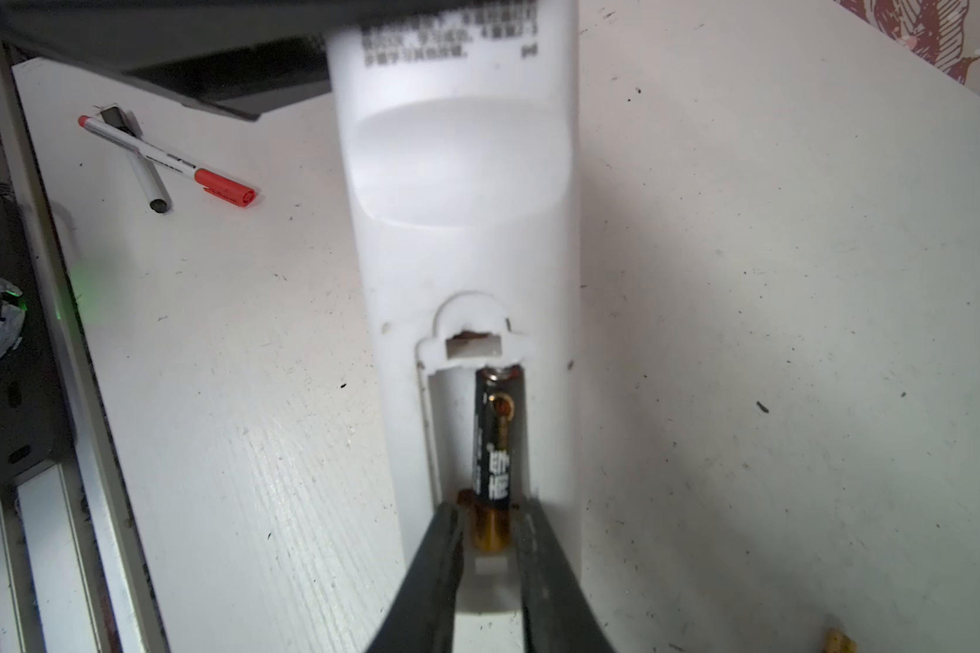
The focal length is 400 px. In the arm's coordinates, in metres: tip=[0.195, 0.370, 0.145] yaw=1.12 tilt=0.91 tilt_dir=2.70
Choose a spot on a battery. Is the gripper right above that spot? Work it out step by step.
Battery: pixel (497, 381)
Where the gripper would land: (485, 521)
Offset right in the image ≈ 0.003 m
Offset up in the image ≈ 0.027 m
Image right, in the arm's axes = (cos(yaw), sin(yaw)) = (cos(1.12), sin(1.12)) = (0.436, 0.900)
Image up, in the arm's axes = (-sin(yaw), cos(yaw)) = (-0.900, 0.436)
Move = offset right · image right + offset up · image up = 0.003 · (0.436, 0.900) + 0.027 · (-0.900, 0.436) = (-0.023, 0.014) m
New position = tip + move = (0.195, 0.370) + (-0.023, 0.014) = (0.172, 0.384) m
Length of the move = √((-0.023)² + 0.014²) = 0.027 m
Lined up (within 0.02 m)? 0.027 ≥ 0.02, so no
